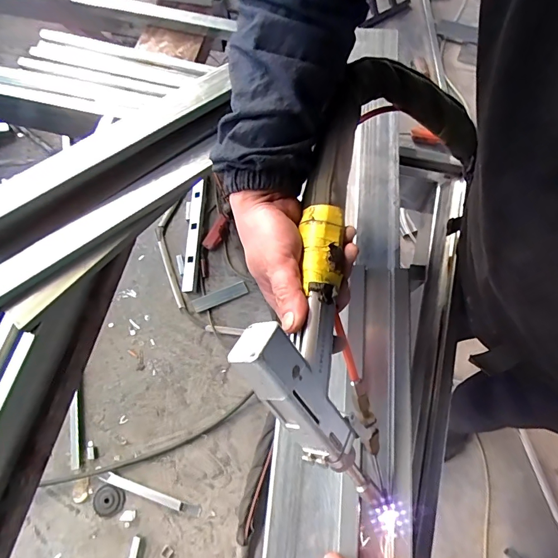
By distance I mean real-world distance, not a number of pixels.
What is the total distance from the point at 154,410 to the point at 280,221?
3.722 feet

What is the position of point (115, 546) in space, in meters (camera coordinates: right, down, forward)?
(-0.488, 0.799, 1.166)

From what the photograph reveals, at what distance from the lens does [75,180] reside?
58.6 cm

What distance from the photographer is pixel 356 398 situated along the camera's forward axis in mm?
377

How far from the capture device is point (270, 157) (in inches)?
13.66

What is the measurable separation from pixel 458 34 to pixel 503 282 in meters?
1.917

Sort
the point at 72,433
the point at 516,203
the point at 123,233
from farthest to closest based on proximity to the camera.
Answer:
the point at 72,433, the point at 123,233, the point at 516,203

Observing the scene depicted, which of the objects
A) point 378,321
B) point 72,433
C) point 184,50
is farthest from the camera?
point 72,433

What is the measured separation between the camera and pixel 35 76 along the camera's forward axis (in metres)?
0.807

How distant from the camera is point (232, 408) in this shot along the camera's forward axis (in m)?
1.279

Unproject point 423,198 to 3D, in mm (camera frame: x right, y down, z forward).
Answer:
(256, -143, 691)

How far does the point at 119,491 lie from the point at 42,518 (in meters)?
0.245

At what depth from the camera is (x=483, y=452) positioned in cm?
120.2

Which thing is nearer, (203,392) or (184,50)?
(184,50)

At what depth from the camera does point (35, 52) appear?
0.856 meters

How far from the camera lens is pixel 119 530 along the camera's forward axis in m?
1.166

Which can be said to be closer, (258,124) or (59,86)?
(258,124)

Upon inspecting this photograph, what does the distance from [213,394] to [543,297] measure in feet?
3.755

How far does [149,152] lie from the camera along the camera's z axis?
61.8 cm

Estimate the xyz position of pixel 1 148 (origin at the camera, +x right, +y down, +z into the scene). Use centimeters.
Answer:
(-120.9, -56.7, 169.7)

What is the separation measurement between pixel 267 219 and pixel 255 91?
4.59 inches

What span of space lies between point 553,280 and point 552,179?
0.079 metres

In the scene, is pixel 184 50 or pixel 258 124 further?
pixel 184 50
